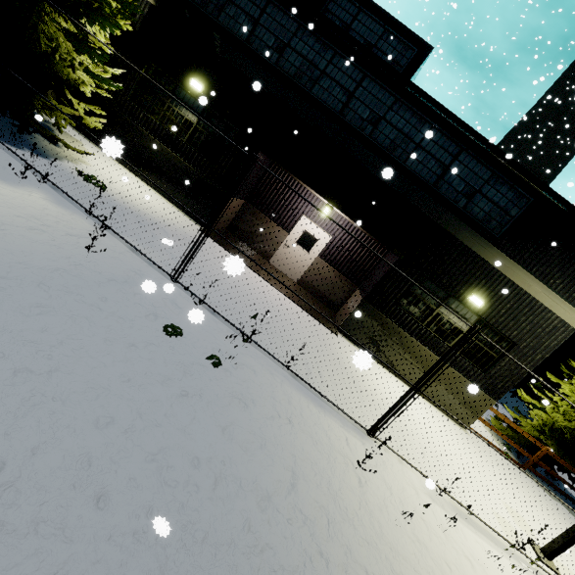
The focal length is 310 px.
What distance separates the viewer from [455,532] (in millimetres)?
5831

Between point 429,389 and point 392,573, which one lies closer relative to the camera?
point 392,573

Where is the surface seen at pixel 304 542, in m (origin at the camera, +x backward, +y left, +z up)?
(-3.64, -0.19, -2.91)

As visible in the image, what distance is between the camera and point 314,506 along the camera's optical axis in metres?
4.16

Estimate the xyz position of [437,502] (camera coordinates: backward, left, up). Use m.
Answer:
(-6.29, -2.95, -4.23)

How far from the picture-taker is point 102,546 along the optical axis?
246 cm

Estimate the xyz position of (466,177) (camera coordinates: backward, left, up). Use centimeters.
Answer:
(-1012, -577, 354)

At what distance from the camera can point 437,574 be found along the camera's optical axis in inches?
182

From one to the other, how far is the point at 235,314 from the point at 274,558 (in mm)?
4712

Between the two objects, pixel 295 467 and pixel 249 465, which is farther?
pixel 295 467

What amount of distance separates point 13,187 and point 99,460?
556 centimetres

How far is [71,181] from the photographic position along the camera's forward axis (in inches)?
296

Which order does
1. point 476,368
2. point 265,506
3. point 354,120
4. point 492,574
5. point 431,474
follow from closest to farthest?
point 265,506
point 492,574
point 431,474
point 354,120
point 476,368

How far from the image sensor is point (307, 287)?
44.3 feet

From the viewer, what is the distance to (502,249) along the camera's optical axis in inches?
404

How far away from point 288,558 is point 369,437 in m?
3.73

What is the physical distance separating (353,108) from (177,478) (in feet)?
35.9

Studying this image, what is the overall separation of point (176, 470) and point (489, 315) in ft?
36.0

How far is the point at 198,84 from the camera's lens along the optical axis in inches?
408

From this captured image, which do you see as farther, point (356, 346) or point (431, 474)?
point (356, 346)

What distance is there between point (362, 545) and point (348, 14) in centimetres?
1633

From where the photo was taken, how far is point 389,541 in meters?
4.53

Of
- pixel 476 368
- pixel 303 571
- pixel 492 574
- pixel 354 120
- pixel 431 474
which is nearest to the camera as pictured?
pixel 303 571
